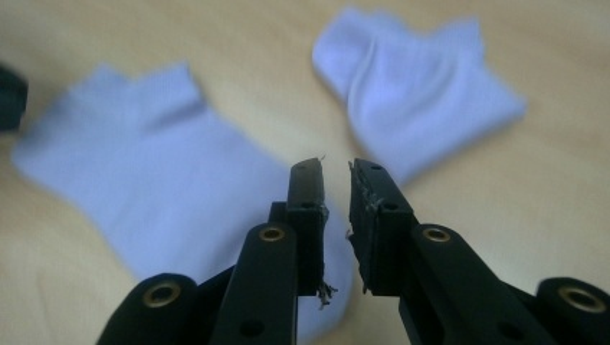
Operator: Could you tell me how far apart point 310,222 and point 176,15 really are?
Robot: Point 176,15 lies at a distance from point 310,222 of about 0.201 m.
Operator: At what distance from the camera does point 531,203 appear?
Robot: From the viewpoint of this photo, point 531,203 is 0.154 m away.
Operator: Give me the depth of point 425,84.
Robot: The camera depth at point 425,84 is 0.165 m.
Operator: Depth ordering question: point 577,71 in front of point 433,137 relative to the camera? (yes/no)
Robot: no
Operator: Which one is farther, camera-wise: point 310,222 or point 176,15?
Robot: Ranking point 310,222 and point 176,15 by depth, the farther comes out as point 176,15.
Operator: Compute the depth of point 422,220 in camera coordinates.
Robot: The z-distance from the camera to point 422,220 is 0.149 m.
